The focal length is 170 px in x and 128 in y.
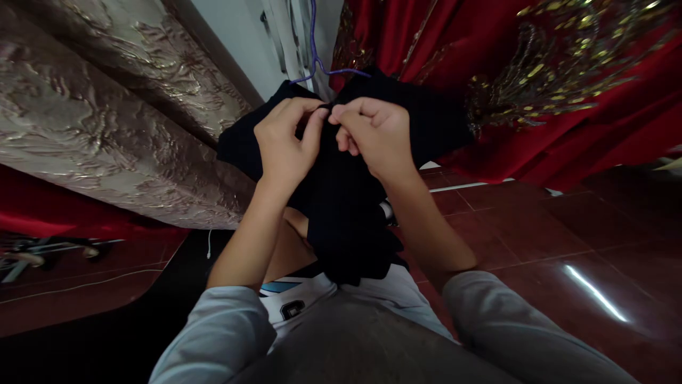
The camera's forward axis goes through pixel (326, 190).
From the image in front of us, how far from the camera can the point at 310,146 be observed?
19.2 centimetres

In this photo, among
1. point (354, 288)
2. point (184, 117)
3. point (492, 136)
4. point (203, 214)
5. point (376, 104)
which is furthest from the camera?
point (203, 214)

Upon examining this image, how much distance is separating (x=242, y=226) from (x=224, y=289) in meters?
0.111

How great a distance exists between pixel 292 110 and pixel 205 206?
1.397 feet

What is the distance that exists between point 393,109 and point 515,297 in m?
0.306

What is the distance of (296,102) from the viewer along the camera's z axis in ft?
0.551

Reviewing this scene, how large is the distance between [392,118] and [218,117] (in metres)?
0.395

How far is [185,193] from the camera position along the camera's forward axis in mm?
384

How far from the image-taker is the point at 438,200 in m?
1.184

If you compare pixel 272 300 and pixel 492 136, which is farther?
pixel 272 300

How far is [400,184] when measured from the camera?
7.44 inches

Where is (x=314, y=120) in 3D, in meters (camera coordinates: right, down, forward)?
(-0.014, -0.104, 0.189)

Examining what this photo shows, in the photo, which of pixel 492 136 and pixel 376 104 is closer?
pixel 376 104

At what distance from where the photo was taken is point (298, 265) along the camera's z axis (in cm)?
42.7

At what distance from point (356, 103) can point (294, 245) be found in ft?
1.358

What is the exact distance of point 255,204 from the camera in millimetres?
223

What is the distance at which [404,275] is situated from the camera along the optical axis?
436 millimetres

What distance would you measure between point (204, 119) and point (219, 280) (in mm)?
415

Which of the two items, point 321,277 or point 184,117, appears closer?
point 184,117

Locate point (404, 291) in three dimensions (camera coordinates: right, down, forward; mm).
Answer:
(187, 319, 408)

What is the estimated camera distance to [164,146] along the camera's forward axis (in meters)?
0.317

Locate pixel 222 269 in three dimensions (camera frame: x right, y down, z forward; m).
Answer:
(-0.144, 0.144, 0.234)

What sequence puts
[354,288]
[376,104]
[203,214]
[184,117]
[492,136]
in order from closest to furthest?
[376,104] → [492,136] → [184,117] → [354,288] → [203,214]
